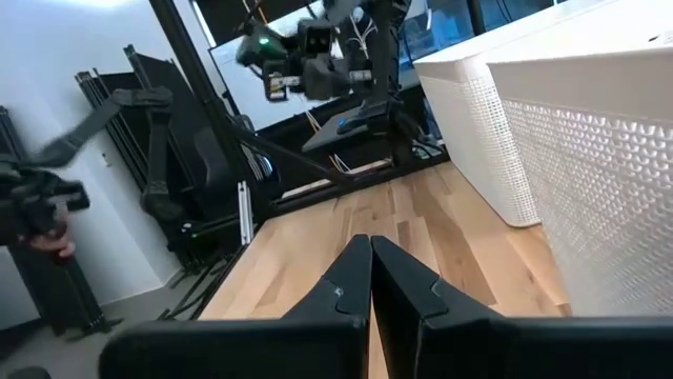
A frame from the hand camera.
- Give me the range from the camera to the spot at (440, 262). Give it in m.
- 0.414 m
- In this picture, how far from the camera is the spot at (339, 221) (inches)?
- 25.5 in
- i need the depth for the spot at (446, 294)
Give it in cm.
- 6.8 cm
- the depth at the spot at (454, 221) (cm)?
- 48.9 cm
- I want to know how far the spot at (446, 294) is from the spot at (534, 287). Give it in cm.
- 31.1 cm
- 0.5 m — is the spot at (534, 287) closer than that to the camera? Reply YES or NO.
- YES
